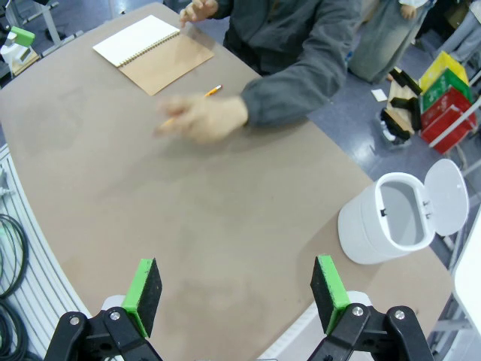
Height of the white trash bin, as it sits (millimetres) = 221
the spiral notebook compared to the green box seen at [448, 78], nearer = spiral notebook
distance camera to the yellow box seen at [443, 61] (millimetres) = 1857
